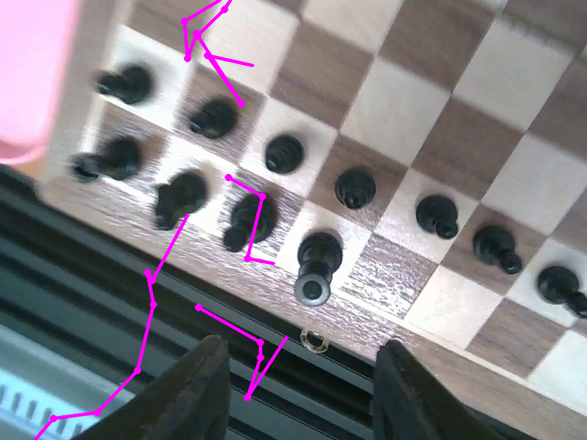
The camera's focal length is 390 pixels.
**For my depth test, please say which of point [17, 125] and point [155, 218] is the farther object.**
point [17, 125]

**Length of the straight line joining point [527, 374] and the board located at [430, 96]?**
12.8 cm

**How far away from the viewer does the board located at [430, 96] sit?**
14.1 cm

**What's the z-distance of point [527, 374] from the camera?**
16.7 cm

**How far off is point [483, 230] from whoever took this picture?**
15.0 cm

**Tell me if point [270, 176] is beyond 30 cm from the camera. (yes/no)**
no

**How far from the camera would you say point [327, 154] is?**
15.3 cm

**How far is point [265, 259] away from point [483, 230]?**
9.0 cm

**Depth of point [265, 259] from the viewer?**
17.0 cm

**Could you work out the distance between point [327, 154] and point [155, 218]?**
6.8 cm

